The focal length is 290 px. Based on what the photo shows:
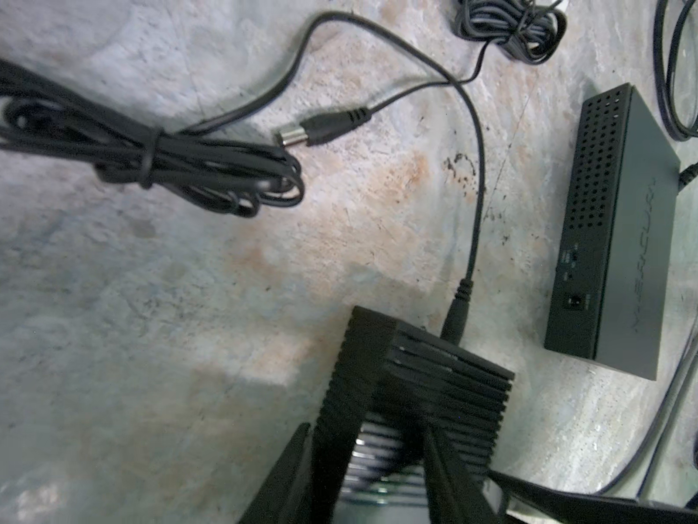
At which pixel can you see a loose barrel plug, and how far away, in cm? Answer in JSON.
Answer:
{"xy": [319, 129], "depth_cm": 9.8}

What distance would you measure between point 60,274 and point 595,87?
29.9 centimetres

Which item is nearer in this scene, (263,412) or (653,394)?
(263,412)

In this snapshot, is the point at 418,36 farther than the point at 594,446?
No

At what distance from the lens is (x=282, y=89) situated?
9.9 centimetres

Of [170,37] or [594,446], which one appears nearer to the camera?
[170,37]

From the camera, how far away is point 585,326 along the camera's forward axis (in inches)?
6.12

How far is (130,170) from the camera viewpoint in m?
0.072

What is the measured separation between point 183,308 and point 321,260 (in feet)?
0.145

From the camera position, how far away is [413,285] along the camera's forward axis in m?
0.125

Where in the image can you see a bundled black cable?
(134, 149)

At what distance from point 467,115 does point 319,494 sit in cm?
15.6

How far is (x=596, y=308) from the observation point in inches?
6.06

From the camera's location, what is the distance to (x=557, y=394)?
0.179 meters

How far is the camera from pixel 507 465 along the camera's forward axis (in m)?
0.155

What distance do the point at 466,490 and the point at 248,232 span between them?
87 mm

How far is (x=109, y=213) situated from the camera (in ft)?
0.262

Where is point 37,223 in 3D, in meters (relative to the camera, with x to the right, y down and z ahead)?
(-0.073, -0.008, 0.074)

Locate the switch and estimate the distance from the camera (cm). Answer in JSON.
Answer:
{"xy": [433, 380], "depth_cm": 9.3}

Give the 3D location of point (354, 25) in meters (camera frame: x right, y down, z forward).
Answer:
(0.002, -0.083, 0.113)
